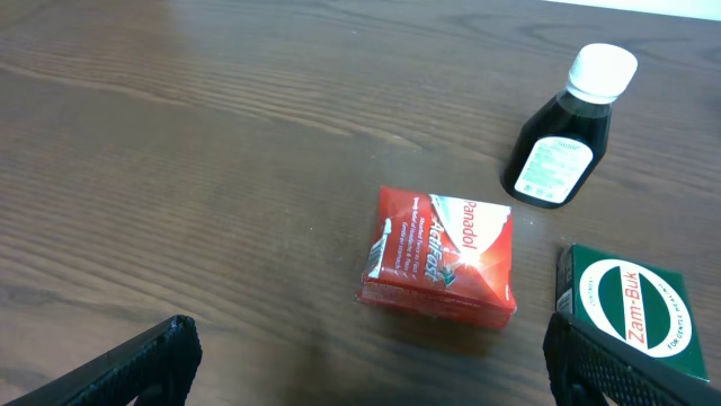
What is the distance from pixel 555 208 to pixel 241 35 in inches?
15.09

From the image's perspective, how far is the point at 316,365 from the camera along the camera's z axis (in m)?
0.200

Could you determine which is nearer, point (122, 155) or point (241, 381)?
point (241, 381)

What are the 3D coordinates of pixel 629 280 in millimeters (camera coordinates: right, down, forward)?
(151, 44, 206)

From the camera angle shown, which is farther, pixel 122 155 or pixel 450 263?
pixel 122 155

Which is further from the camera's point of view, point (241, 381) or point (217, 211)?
point (217, 211)

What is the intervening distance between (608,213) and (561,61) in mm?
214

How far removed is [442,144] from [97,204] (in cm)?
27.2

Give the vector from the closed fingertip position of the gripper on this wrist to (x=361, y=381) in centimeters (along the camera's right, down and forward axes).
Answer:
(0.0, 6.2, 10.0)

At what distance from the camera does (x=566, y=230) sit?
25.9 cm

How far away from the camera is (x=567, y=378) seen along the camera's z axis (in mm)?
87

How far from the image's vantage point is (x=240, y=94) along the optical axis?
0.356 meters

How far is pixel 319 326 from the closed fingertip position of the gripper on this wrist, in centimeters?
12.7

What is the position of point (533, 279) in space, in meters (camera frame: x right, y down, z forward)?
(0.110, 0.049, 0.235)

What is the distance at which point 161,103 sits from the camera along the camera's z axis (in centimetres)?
34.5

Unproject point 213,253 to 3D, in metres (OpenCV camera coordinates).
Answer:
(-0.100, 0.033, 0.244)

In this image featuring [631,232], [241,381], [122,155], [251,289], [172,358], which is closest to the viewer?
[172,358]

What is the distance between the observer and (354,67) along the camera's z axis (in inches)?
15.26

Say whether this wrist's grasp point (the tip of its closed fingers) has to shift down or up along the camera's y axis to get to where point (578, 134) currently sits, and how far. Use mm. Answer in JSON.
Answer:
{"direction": "up", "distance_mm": 75}

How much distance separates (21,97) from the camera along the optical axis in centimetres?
34.7

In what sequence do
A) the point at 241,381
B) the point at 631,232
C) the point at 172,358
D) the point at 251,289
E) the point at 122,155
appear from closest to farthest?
the point at 172,358
the point at 241,381
the point at 251,289
the point at 631,232
the point at 122,155

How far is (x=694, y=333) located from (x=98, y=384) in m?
0.252

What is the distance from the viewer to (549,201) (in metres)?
0.264

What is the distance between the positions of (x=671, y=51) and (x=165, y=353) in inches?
22.25

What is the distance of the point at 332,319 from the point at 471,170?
162 millimetres

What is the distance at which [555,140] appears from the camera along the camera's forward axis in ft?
0.746

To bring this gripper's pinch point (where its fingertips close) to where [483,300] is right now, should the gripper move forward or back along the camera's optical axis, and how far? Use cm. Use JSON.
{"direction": "forward", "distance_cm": 10.1}
